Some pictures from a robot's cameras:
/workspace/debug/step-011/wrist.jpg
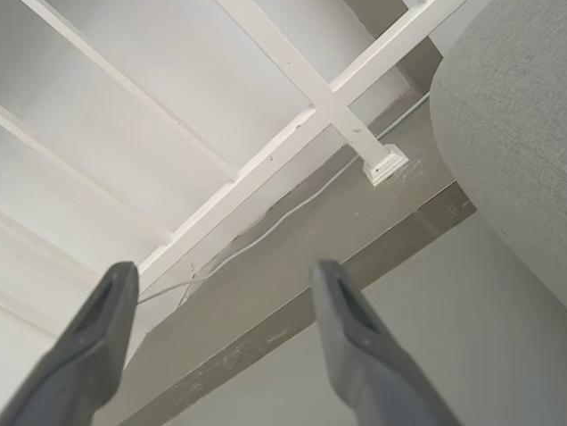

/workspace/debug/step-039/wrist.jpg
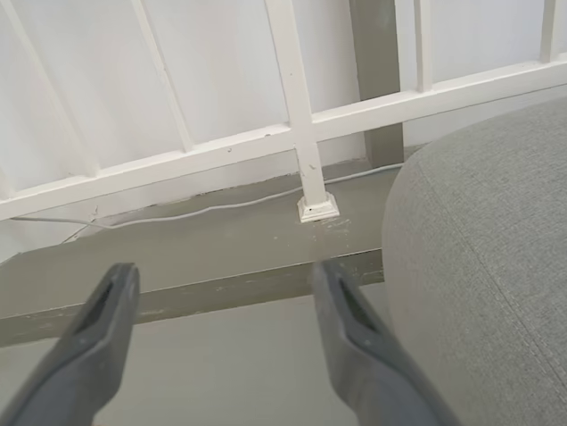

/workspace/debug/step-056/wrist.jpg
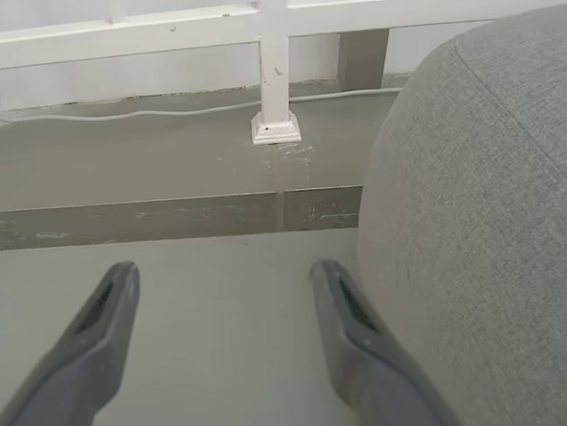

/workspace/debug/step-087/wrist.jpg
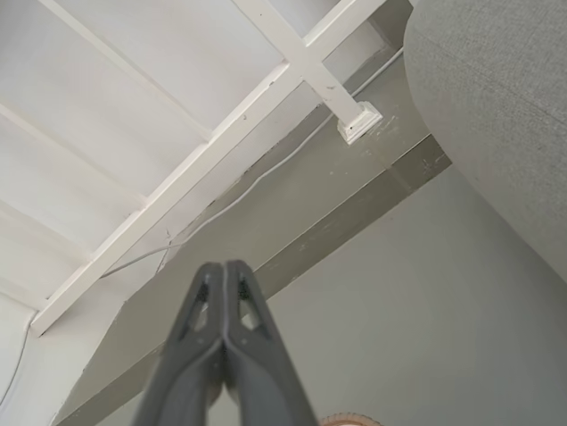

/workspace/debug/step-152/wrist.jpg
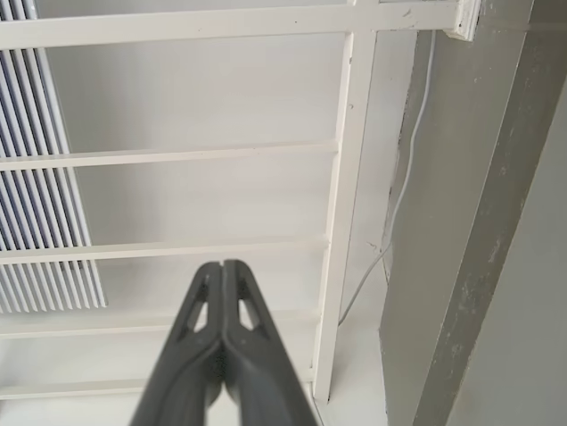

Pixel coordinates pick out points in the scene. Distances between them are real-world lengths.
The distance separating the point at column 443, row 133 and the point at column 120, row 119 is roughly 66.3 cm.
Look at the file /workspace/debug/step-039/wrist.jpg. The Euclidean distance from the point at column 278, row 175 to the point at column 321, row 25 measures 33.0 cm.
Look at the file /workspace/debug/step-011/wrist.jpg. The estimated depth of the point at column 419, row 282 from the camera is 72.7 cm.
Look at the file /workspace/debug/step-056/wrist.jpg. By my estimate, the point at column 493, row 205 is 22.4 cm from the camera.
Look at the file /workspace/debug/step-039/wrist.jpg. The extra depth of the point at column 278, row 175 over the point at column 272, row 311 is 29.2 cm.
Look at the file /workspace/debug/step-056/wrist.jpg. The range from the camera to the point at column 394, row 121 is 34.4 cm.
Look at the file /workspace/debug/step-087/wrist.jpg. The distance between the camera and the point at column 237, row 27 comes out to 93.8 cm.
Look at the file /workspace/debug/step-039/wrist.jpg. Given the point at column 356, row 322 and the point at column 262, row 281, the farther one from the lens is the point at column 262, row 281.
